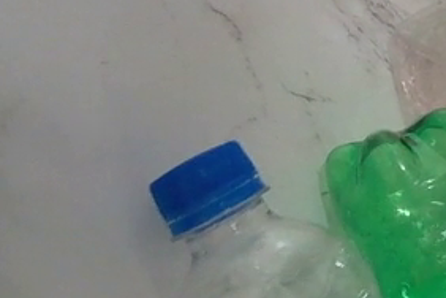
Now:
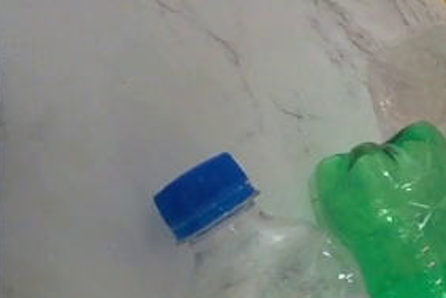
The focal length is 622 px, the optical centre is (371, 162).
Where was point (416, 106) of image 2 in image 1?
[442, 87]
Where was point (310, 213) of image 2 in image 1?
[320, 209]
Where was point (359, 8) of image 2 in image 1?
out of view
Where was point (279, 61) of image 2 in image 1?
[287, 35]
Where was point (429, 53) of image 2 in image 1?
out of view
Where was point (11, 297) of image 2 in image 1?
out of view
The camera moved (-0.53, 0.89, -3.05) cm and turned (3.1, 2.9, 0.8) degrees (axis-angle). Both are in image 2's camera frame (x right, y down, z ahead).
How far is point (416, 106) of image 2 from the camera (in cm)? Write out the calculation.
In image 1: (442, 87)
Lens distortion: small
Corrected for the turn = (442, 87) rotated by (-3.1, -2.9, -0.8) degrees = (409, 120)
Disparity in y = 120 - 106 = 14 px
Pixels from centre = 120 - 162 = -42 px
Depth = (focal length * move down - pixels from centre * move ahead) / disparity = (622 * 0.89 - (-42) * (-3.05)) / 14 = (553.58 - 128.1) / 14 = 425.48 / 14 = 30.4 cm
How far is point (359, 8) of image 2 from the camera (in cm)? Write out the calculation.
In image 1: out of view, so can't triangulate
Depth by eye ≈ 33.7 cm
